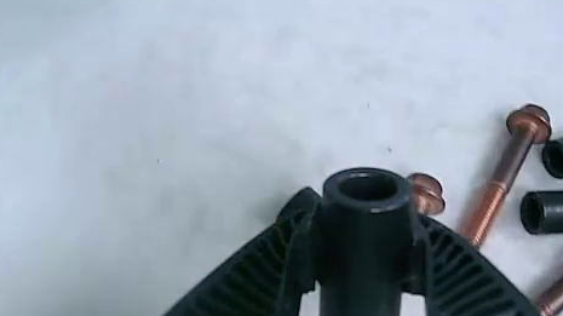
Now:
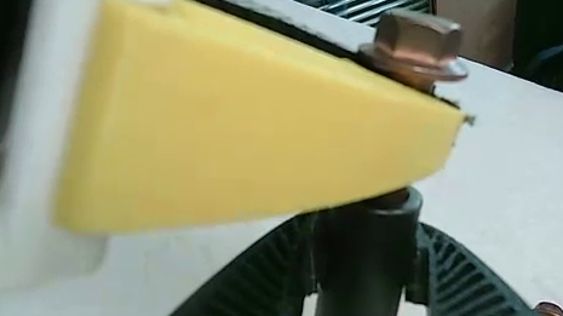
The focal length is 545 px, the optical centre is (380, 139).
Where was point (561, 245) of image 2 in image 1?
[557, 52]
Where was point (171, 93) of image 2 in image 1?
out of view
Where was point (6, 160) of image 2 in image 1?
out of view
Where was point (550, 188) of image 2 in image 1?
out of view
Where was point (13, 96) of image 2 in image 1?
out of view
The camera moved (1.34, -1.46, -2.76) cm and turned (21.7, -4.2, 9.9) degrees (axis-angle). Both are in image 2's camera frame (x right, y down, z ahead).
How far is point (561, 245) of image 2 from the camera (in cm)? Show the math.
In image 1: (557, 52)
Lens distortion: small
Without the rotation = (557, 52) rotated by (-21.7, 4.2, -9.9) degrees = (603, 227)
Disparity in x = 603 − 561 = 42 px
Pixels from centre = 603 − 380 = 223 px
Depth = (focal length × move right − pixels from centre × move ahead) ÷ disparity = (545 × 1.34 − 223 × (-2.76)) ÷ 42 = (730.3 − (-615.48)) ÷ 42 = 1345.78 ÷ 42 = 32.0 cm
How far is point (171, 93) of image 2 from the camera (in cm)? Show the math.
In image 1: out of view, so can't triangulate
Depth by eye ≈ 6.3 cm
